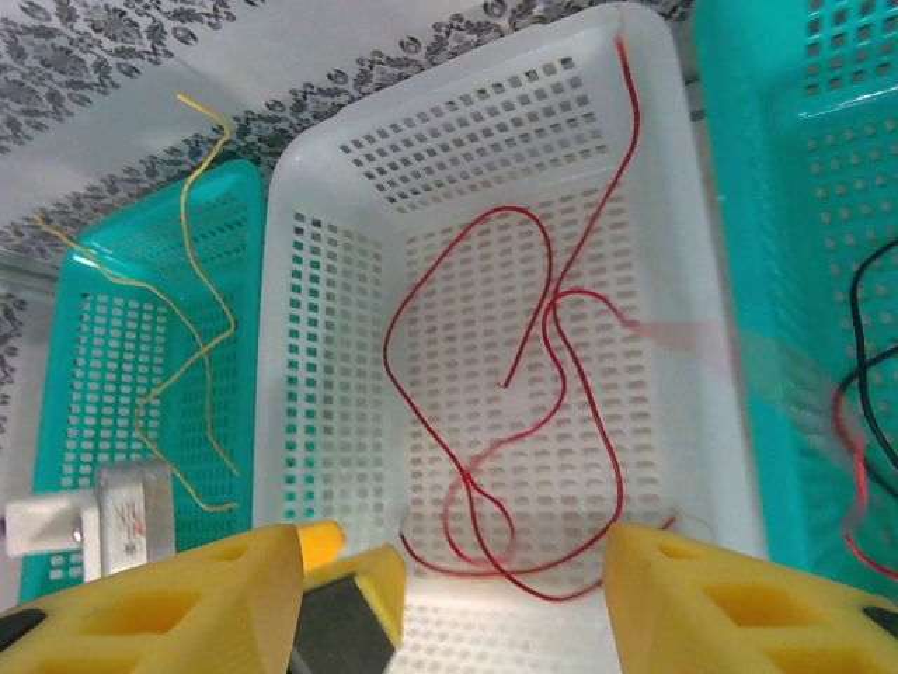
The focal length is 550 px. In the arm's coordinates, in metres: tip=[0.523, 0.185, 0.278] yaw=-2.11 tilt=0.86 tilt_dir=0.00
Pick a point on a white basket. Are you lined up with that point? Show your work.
White basket: pixel (522, 122)
Where the gripper would land, going straight down: (682, 508)
Offset right in the image ≈ -0.062 m
Offset up in the image ≈ 0.232 m
Image right, in the arm's axes = (cos(yaw), sin(yaw)) = (cos(-2.11), sin(-2.11)) = (-0.513, -0.858)
Image up, in the arm's axes = (-sin(yaw), cos(yaw)) = (0.858, -0.513)
Move = offset right × image right + offset up × image up = -0.062 × (-0.513, -0.858) + 0.232 × (0.858, -0.513) = (0.231, -0.066) m
Goal = tip + move = (0.523, 0.185) + (0.231, -0.066) = (0.754, 0.119) m
Distance to move = √(0.231² + (-0.066)²) = 0.240 m
Lined up (within 0.02 m)? 0.240 ≥ 0.02, so no
